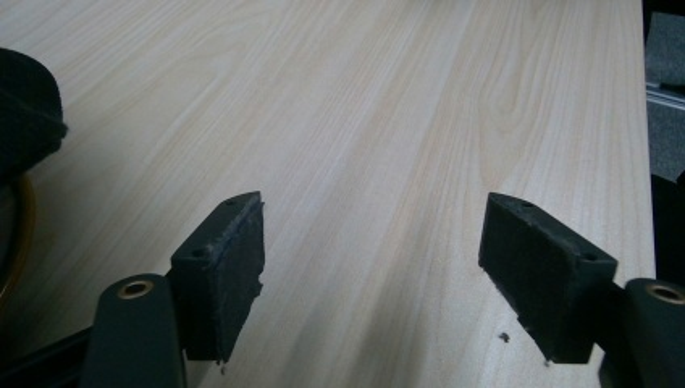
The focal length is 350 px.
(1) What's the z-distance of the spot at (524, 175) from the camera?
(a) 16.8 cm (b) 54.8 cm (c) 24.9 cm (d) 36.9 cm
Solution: (a) 16.8 cm
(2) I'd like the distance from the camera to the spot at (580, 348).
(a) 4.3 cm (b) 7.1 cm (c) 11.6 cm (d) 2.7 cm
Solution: (b) 7.1 cm
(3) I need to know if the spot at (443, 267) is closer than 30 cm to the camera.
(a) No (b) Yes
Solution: (b) Yes
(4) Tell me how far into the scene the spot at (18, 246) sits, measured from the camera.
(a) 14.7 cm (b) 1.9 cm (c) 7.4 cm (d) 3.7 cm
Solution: (a) 14.7 cm
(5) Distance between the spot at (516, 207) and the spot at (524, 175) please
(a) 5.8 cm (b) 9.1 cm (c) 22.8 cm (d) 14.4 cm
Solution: (b) 9.1 cm
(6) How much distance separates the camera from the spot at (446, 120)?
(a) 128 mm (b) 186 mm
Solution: (b) 186 mm
